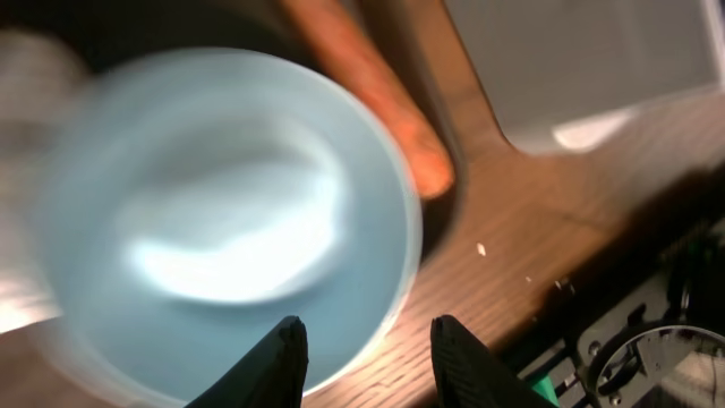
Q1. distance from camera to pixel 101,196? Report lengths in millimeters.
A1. 135

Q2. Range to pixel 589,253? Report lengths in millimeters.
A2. 233

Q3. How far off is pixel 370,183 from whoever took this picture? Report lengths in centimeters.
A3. 15.9

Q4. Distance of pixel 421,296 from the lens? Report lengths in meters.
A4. 0.199

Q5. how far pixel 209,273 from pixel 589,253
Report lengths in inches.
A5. 8.8

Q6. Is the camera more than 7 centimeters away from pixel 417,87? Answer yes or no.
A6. yes

